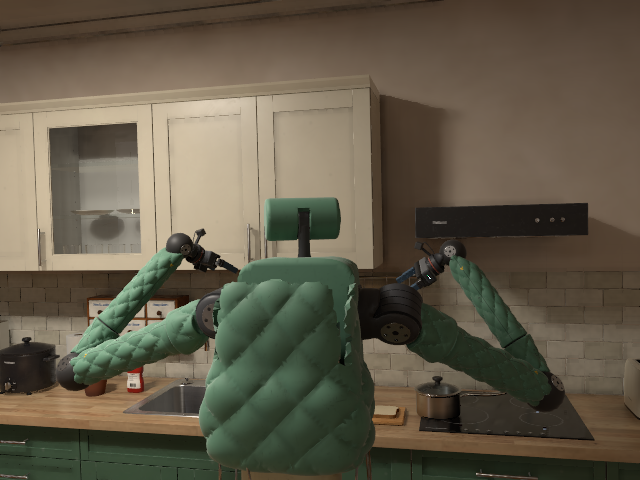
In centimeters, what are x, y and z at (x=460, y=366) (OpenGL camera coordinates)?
(37.8, -34.0, -156.7)

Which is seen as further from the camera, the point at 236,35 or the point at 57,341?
the point at 57,341

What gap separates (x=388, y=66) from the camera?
8.612 ft

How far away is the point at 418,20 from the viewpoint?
8.492 feet

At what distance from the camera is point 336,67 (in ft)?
8.781

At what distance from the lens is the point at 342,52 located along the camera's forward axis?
2.668 metres

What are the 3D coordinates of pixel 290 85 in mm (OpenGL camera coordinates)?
(-120, 629, -2372)

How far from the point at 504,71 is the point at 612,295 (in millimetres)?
1057

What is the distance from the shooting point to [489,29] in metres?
2.525

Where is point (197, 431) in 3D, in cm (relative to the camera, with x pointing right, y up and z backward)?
(-46.7, -73.0, -222.2)

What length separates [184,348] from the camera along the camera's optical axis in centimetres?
162.1

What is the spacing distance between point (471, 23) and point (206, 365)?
200.7 cm

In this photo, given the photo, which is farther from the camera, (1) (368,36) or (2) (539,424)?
(1) (368,36)

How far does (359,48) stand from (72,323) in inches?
78.54

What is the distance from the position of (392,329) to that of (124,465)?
146.3 centimetres

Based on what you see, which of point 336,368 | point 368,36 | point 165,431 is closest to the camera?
point 336,368

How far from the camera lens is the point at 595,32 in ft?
7.983

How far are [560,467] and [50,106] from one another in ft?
8.324

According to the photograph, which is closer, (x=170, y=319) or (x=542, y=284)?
(x=170, y=319)

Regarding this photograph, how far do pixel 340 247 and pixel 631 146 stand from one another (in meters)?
1.281

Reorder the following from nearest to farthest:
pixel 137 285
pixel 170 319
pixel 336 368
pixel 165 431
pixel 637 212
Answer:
pixel 336 368, pixel 170 319, pixel 137 285, pixel 165 431, pixel 637 212

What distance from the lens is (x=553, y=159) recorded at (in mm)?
2488

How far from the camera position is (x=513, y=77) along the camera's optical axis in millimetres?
2511
